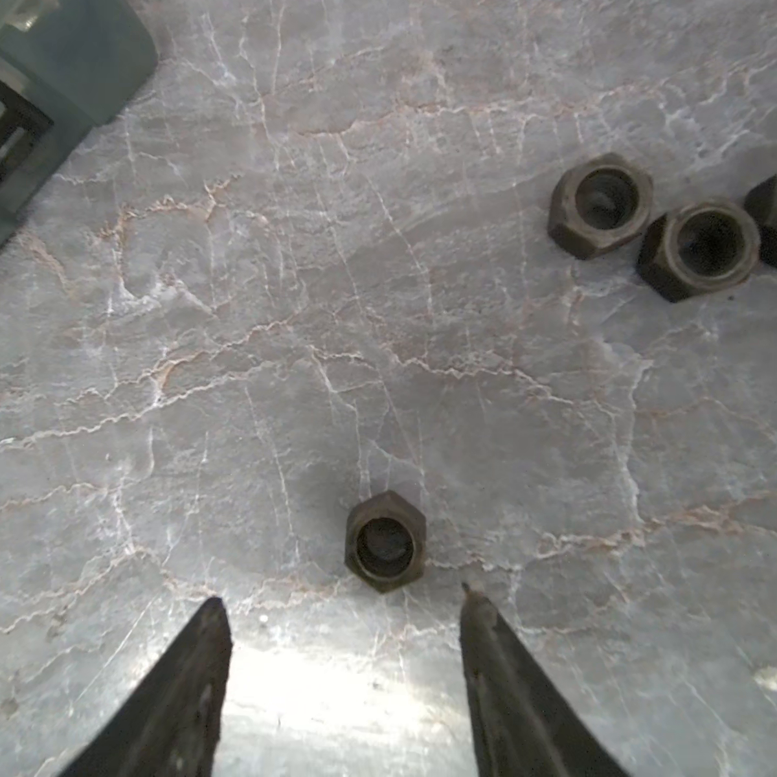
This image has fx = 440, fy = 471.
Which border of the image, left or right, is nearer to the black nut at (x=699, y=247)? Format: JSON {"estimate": "right"}
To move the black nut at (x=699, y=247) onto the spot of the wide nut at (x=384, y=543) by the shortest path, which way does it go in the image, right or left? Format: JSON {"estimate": "left"}
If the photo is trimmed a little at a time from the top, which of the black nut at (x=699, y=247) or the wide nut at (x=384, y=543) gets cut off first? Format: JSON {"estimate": "the black nut"}
